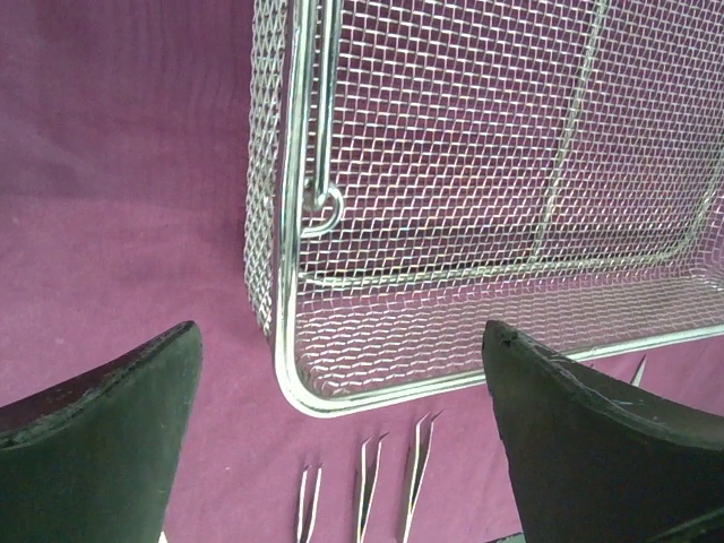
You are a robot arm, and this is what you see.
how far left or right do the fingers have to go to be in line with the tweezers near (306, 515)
2.2cm left, more or less.
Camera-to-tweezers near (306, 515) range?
The camera is 28.5cm from the tweezers near (306, 515).
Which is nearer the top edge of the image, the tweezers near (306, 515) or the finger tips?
The finger tips are closer to the top edge than the tweezers near (306, 515).
